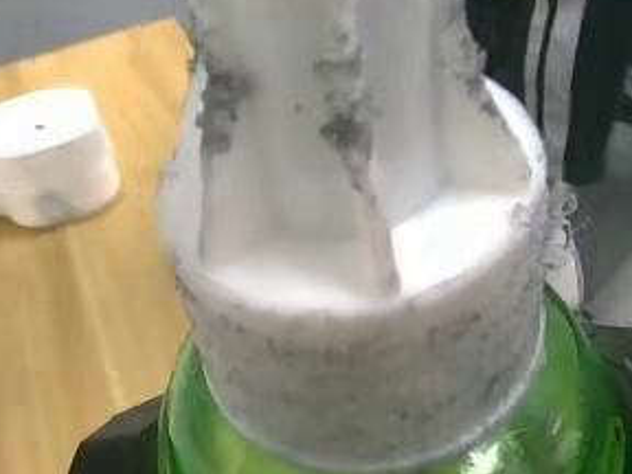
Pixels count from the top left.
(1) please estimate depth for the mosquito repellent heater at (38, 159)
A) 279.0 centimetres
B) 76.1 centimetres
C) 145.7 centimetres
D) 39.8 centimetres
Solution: D)
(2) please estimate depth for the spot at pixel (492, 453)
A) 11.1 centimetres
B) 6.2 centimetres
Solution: B)
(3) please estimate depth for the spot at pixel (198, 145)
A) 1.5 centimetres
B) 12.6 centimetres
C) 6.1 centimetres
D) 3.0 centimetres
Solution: C)
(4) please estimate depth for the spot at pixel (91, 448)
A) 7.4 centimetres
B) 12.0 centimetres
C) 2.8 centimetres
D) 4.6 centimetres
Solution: A)
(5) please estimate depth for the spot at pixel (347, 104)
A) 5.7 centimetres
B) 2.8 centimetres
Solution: A)
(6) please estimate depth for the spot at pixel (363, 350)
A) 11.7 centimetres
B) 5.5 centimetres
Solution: B)
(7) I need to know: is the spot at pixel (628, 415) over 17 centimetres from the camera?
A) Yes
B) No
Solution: B)
